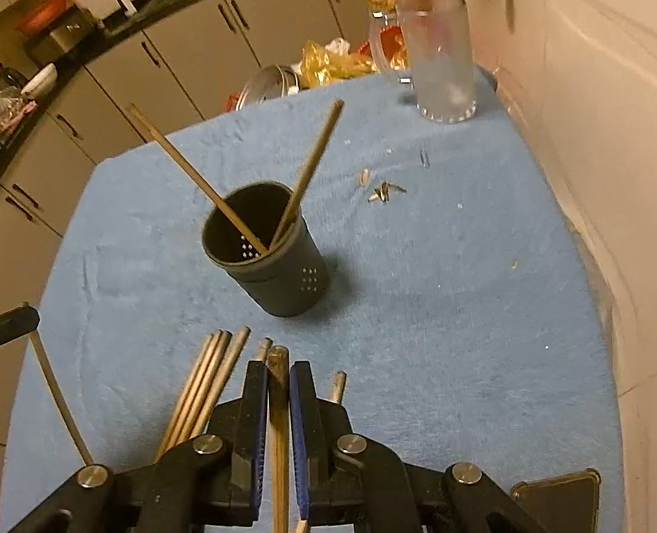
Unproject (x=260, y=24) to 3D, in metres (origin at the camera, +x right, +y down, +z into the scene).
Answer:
(-0.230, -0.942, 1.206)

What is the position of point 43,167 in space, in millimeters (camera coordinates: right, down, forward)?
(-1007, -372, 1013)

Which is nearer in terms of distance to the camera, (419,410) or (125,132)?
(419,410)

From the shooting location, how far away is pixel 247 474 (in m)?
0.07

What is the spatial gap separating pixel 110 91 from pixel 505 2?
1607 mm

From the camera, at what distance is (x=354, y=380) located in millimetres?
292

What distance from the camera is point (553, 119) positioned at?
47.7 centimetres

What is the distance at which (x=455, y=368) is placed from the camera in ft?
0.91

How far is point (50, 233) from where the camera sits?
40.79 inches

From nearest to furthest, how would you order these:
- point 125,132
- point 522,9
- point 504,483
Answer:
point 504,483 < point 522,9 < point 125,132

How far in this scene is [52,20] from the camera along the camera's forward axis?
0.96 metres

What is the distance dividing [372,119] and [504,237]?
232 millimetres

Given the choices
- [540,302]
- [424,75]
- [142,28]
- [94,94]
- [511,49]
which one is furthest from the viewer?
[94,94]

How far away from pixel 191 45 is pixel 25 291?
1.13 metres

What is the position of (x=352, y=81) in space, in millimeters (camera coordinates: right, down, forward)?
(44, -276, 509)

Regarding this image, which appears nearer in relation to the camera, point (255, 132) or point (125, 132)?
point (255, 132)

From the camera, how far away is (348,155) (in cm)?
42.6

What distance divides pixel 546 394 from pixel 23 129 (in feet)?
5.02

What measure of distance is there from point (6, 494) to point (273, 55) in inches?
62.86

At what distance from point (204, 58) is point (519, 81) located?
4.091 feet

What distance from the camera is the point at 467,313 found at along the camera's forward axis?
29.7 centimetres

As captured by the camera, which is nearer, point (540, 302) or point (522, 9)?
point (540, 302)

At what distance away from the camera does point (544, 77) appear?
0.46m
